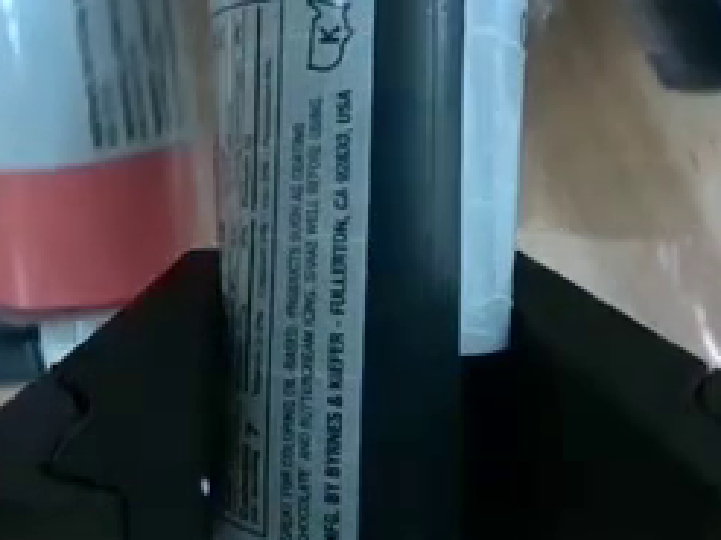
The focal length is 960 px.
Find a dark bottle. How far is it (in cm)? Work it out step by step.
Pixel: (360, 147)
Opposite edges: (217, 115), (521, 115)
Size in the image = 521 - 217 = 304 px
Physical size ~ 2.9 cm
Distance = focal length * physical size / size in the image = 960 * 2.9 / 304 = 9.2 cm
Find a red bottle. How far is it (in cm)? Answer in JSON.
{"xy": [36, 30], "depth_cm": 12.3}
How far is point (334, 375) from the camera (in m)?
0.084
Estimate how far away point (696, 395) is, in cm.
7.2
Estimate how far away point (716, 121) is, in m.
0.155
